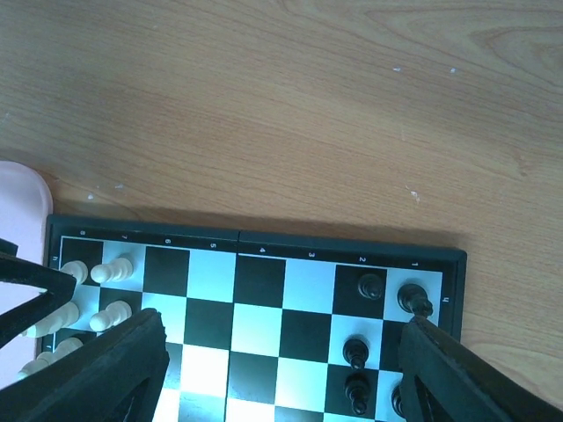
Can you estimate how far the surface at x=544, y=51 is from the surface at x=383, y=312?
Best guess: 19.5 centimetres.
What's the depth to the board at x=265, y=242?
I'd say 22.3 centimetres.
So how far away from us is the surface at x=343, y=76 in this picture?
Around 23.3 centimetres.
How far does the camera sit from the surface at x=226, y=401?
22.6 centimetres, roughly.
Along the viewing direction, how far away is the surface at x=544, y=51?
It's 21.7 centimetres away.
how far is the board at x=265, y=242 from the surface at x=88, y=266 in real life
Around 12.6 centimetres, point to point.
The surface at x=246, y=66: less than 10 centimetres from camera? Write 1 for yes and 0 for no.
0
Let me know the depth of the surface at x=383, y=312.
It's about 21.3 centimetres away.
